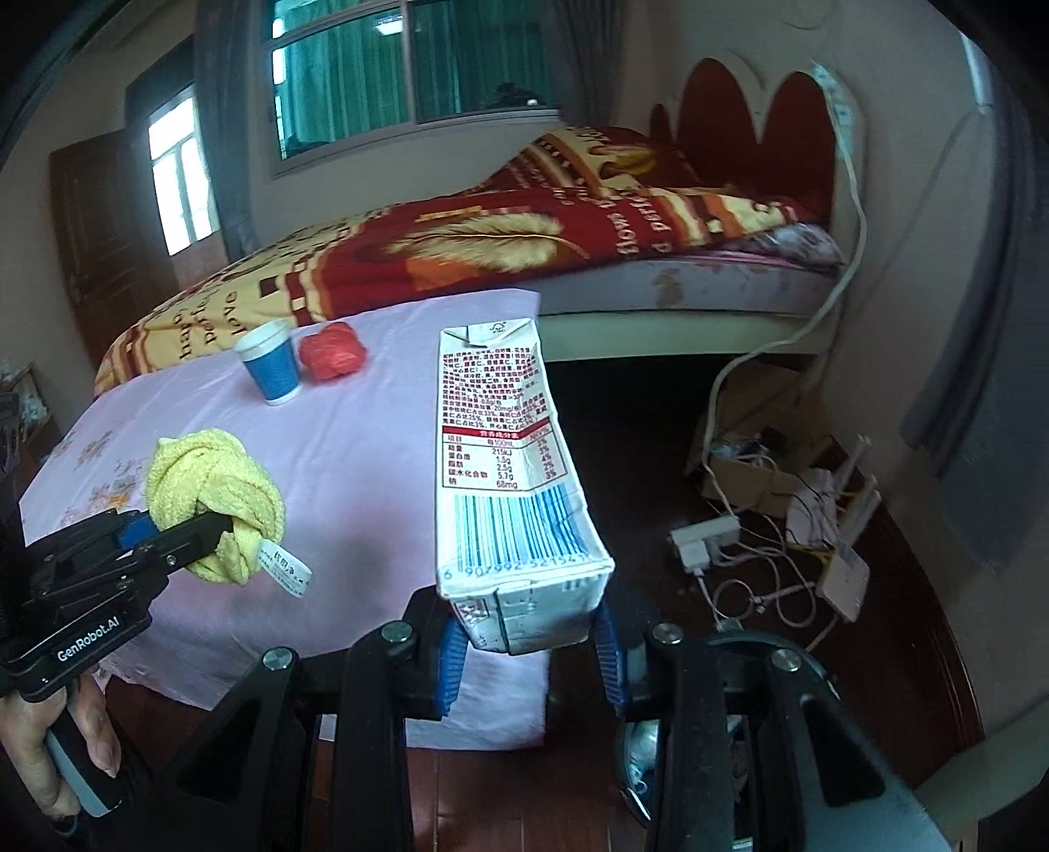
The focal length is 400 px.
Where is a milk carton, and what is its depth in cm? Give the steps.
Location: (502, 459)
Edges: (435, 510), (573, 466)
Span in the image = √((573 − 435)² + (510 − 466)²) = 145 px
Physical span ≈ 3.5 cm
Distance = focal length × physical span ÷ span in the image = 400 × 3.5 ÷ 145 = 9.7 cm
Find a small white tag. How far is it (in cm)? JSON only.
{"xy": [286, 564], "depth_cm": 15.8}
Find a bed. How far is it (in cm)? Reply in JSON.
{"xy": [591, 217], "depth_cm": 60.8}
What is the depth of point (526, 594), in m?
0.079
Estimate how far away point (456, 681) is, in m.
0.081
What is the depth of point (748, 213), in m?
0.589
